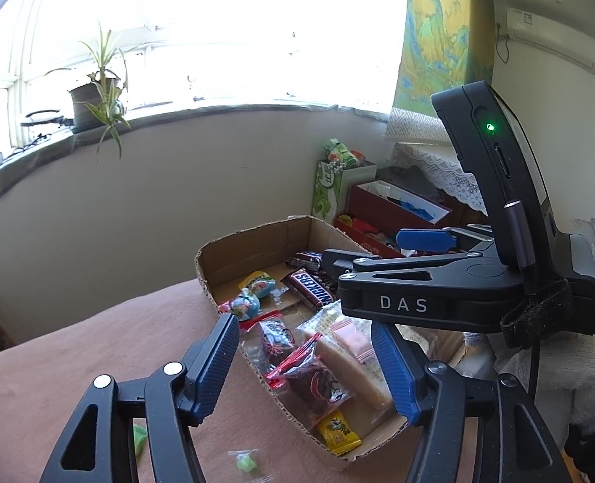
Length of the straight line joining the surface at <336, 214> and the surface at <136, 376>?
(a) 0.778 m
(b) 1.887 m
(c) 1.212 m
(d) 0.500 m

(a)

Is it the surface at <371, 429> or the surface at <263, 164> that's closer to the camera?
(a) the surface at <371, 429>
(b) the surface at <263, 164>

(a)

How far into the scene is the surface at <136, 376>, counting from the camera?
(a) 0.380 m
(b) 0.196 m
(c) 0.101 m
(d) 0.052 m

(b)

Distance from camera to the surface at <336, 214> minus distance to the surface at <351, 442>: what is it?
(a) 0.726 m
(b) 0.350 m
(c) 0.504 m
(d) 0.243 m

(a)

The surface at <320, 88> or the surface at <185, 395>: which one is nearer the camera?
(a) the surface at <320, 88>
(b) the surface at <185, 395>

(b)

